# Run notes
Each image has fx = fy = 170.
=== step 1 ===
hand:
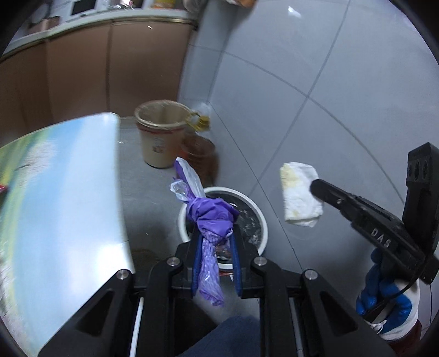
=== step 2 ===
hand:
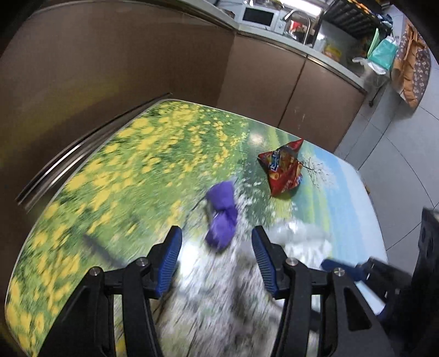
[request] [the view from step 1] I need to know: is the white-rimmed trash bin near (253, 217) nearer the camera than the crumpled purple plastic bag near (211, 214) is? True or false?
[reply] false
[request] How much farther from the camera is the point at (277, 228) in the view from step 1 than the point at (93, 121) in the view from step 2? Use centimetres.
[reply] 17.0cm
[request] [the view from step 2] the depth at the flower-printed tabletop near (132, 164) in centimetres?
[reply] 21.6cm
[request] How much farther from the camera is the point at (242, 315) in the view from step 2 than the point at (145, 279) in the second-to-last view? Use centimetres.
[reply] 5.6cm
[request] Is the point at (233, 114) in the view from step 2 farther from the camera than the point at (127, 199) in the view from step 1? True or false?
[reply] false
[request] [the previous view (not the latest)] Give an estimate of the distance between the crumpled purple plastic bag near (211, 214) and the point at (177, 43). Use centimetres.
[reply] 99.2cm
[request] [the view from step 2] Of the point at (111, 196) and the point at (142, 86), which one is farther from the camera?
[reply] the point at (142, 86)
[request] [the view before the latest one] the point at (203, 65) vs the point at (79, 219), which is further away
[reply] the point at (203, 65)
